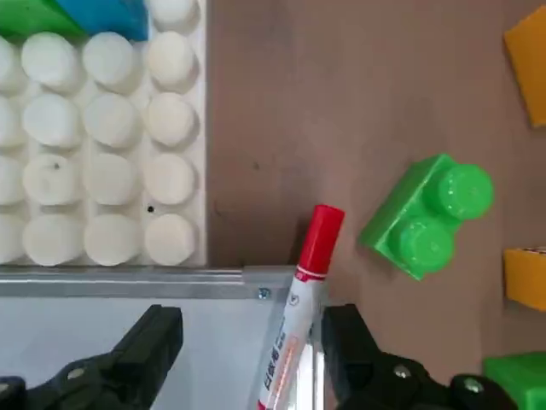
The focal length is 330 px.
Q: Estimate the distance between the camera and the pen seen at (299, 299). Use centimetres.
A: 16.0 cm
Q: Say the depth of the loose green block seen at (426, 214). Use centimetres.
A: 16.8 cm
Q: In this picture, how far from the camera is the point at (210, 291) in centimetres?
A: 17.8 cm
